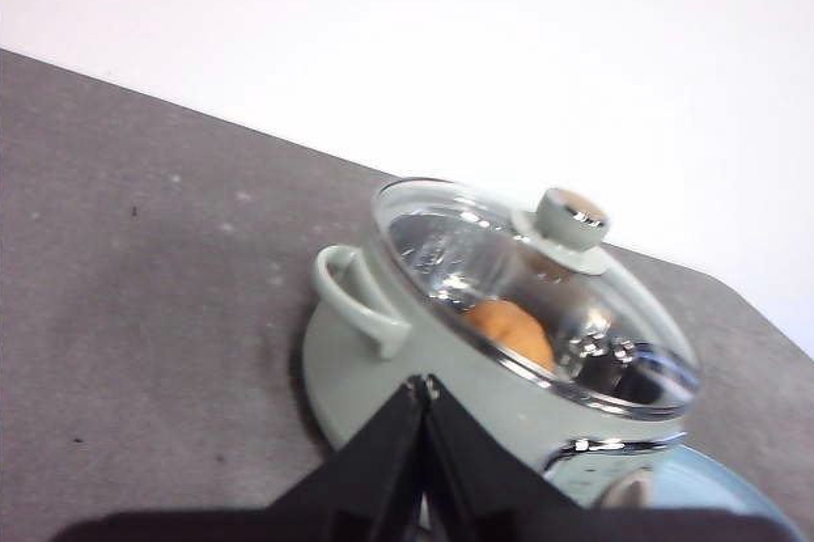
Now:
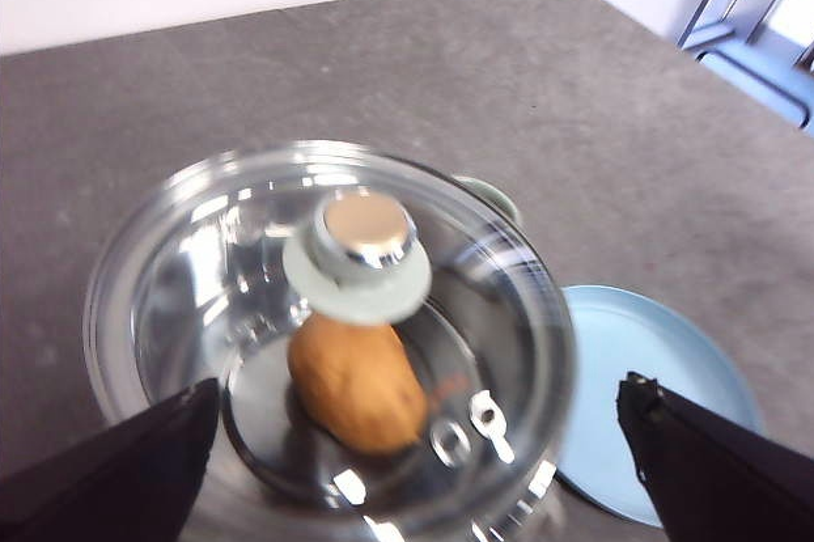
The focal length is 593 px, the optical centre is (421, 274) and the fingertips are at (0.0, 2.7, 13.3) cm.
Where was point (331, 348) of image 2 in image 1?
[499, 316]
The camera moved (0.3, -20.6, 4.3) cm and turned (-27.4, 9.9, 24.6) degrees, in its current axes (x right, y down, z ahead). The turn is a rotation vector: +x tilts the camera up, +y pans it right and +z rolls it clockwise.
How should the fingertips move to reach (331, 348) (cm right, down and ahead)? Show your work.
In image 1: (499, 316)
Lens distortion: small
With the camera's turn undone = (499, 316) rotated by (27.4, -9.9, -24.6) degrees = (346, 10)
Disparity in y = 10 - 348 = -338 px
Pixels from centre = 10 - 274 = -264 px
Depth = (focal length · move down - pixels from centre · move ahead) / disparity = (593 · (-20.6) - (-264) · 4.3) / (-338) = (-12215.8 - (-1135.2)) / (-338) = -11080.6 / (-338) = 32.8 cm
Right of the camera = (x - centre x) · depth / focal length = (331 - 421) · 32.8 / 593 = -5.0 cm
Down from the camera = (y - centre y) · depth / focal length = (348 - 274) · 32.8 / 593 = 4.1 cm
From the fingertips = (right, down, depth) - fingertips = (-5.0, 4.1, 32.8) - (0.0, 2.7, 13.3) = (-5.0, 1.4, 19.5) cm
Would closing now pinch that exact spot? no
